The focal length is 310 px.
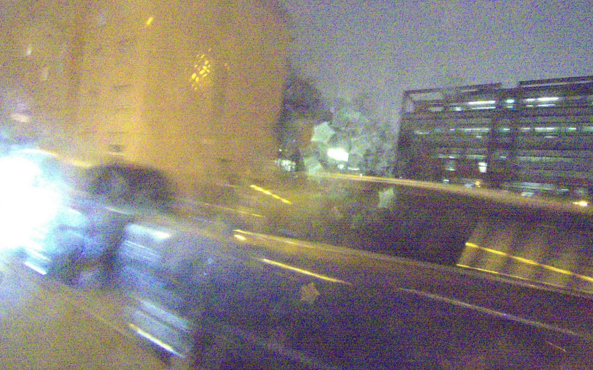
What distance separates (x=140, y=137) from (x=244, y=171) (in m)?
8.61

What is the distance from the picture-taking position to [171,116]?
62.3 feet

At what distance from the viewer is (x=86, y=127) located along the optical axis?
21.5 meters

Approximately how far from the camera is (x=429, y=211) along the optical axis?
1767 millimetres

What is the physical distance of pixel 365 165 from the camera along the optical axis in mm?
38547

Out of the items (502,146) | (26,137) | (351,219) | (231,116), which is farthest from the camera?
(502,146)

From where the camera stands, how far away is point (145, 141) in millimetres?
17766

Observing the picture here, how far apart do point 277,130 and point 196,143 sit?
8.59 m

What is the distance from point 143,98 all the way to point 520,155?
4070 cm

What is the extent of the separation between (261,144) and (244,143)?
2060mm

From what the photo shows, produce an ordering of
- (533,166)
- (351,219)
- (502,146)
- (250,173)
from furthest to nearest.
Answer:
(502,146), (533,166), (250,173), (351,219)

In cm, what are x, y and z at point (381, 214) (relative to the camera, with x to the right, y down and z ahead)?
(54, 18, 193)

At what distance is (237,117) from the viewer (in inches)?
923

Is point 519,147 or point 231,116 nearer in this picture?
point 231,116

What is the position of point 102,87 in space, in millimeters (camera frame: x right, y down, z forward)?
(-12764, -6152, 20531)

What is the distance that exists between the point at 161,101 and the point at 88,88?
753 centimetres

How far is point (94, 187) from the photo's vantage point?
389cm

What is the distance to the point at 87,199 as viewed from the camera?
12.7 feet

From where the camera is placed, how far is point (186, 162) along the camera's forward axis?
20099mm

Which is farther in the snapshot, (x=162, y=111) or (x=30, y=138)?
(x=162, y=111)

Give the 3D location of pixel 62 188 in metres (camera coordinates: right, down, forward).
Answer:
(-2.98, 0.05, 3.94)

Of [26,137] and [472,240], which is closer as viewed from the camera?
[472,240]

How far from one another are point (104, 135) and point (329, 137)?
1929 cm
